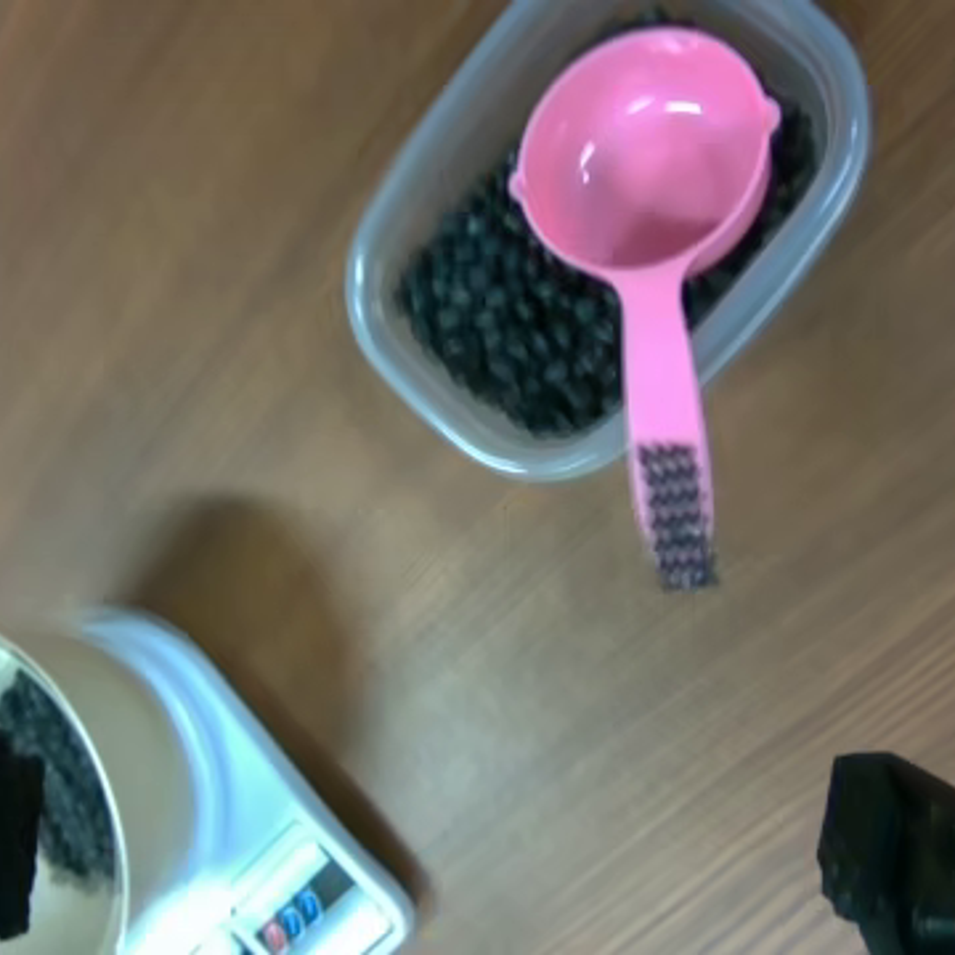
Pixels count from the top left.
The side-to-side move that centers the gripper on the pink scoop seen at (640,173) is 6.4 centimeters right.
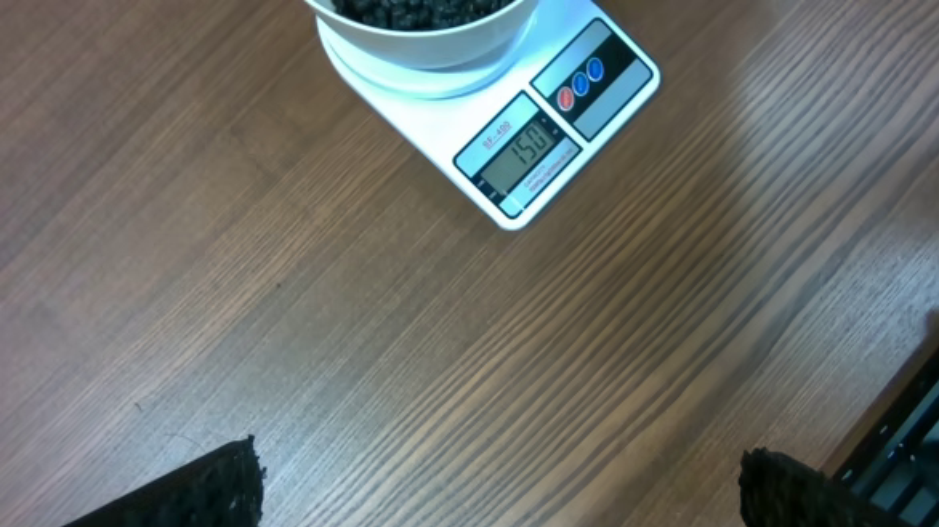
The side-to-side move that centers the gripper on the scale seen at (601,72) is 5.6 centimeters right.
